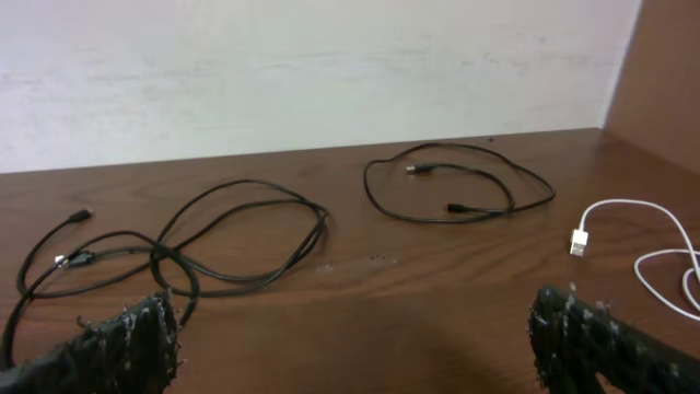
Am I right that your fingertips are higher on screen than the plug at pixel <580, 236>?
No.
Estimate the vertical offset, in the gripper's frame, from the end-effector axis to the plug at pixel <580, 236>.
It's 4.6 in down in the gripper's frame.
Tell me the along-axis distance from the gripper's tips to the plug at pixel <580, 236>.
Roughly 9.5 in ahead of the tips.
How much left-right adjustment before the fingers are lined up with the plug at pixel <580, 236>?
From here, 9.4 in right.
